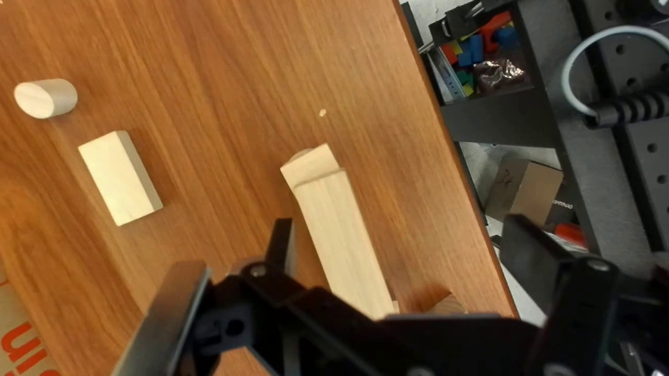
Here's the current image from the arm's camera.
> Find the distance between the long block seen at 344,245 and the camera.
about 209 mm
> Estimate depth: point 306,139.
about 272 mm
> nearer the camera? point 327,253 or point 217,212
point 327,253
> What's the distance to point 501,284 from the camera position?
about 290 mm
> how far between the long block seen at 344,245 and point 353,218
about 16 mm
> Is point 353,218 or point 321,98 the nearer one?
point 353,218
